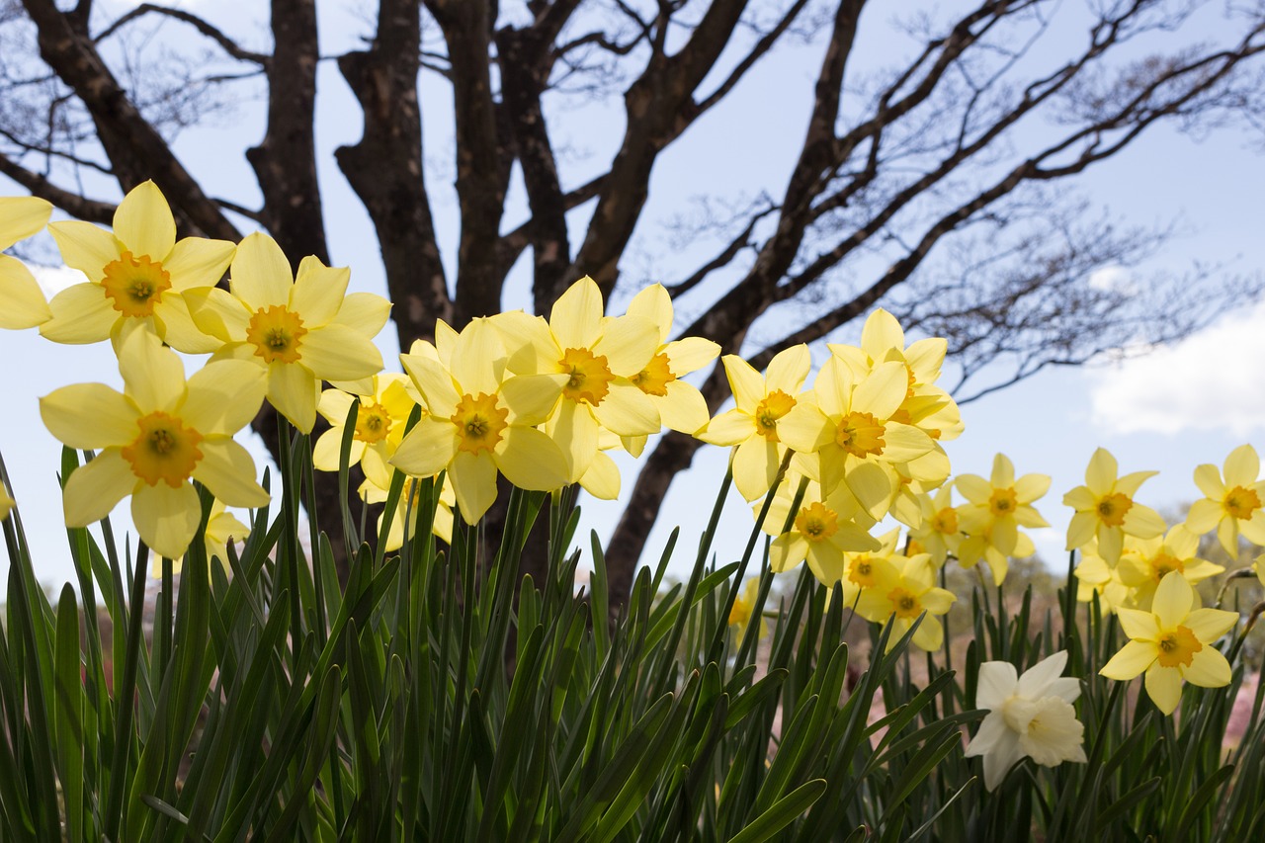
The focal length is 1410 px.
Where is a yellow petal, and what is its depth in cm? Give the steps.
Location: (89, 417)
Edges: (40, 408), (139, 428)
Apparent size = √((139 - 40)² + (428 - 408)²) = 101 px
Physical size ≈ 3.6 cm
Distance from the camera = focal length · physical size / apparent size = 1410 · 3.6 / 101 = 50.3 cm
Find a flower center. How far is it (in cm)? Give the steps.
Location: (163, 450)
Edges: (131, 441), (199, 460)
Apparent size = √((199 - 131)² + (460 - 441)²) = 71 px
Physical size ≈ 2.5 cm
Distance from the camera = focal length · physical size / apparent size = 1410 · 2.5 / 71 = 49.6 cm
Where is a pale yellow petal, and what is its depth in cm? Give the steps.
Location: (145, 221)
Edges: (135, 186), (156, 260)
Apparent size = √((156 - 135)² + (260 - 186)²) = 77 px
Physical size ≈ 3.1 cm
Distance from the camera = focal length · physical size / apparent size = 1410 · 3.1 / 77 = 56.8 cm
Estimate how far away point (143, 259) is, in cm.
57.6
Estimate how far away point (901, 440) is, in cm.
67.6
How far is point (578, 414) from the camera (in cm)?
62.2
